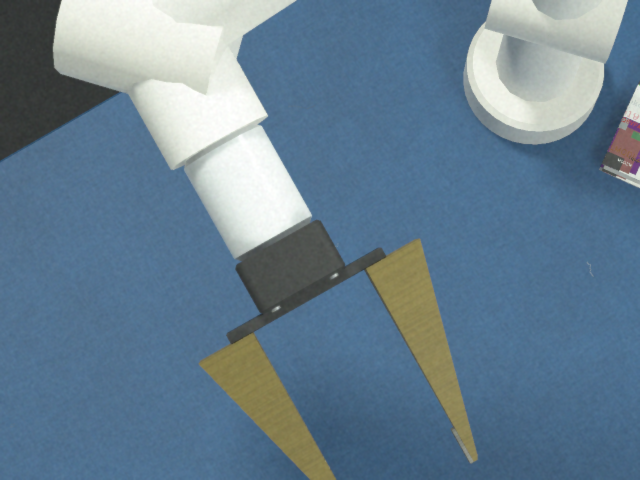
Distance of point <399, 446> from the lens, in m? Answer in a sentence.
The camera is 1.24 m from point <399, 446>.
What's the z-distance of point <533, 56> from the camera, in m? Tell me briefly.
Depth: 1.21 m.
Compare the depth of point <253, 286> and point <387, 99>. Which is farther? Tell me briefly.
Probably point <387, 99>.
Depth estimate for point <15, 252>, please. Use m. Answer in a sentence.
Point <15, 252> sits about 1.28 m away.
